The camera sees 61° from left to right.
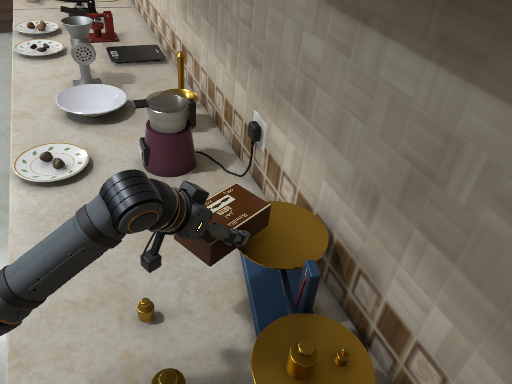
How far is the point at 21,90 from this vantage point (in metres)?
1.474

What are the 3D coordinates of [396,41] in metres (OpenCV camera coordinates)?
(0.196, -0.209, 0.599)

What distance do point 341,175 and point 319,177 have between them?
0.267 feet

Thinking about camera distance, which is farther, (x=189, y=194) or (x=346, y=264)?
(x=346, y=264)

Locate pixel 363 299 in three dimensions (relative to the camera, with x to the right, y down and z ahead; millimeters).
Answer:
(198, 198, 790)

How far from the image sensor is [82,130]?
51.41 inches

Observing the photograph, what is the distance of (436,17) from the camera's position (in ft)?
1.737

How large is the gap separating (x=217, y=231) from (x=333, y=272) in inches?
12.67

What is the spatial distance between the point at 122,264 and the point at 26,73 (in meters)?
1.061

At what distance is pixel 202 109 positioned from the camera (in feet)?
4.866

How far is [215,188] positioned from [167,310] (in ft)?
1.307

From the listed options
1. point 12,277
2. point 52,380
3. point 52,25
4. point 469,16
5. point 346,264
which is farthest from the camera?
point 52,25

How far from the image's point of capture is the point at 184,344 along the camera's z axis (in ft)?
2.522

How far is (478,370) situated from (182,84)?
45.84 inches

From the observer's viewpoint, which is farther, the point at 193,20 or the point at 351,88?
the point at 193,20

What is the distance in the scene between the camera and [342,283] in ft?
2.795

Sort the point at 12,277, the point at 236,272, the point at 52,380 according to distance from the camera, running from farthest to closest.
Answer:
the point at 236,272 → the point at 52,380 → the point at 12,277

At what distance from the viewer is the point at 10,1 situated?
4133 mm

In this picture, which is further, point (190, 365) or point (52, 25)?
point (52, 25)

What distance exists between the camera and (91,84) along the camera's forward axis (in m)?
1.462

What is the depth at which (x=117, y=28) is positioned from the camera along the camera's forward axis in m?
2.059

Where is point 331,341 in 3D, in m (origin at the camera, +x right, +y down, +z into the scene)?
(0.121, 0.240, 0.689)

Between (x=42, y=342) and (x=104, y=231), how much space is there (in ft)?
1.176
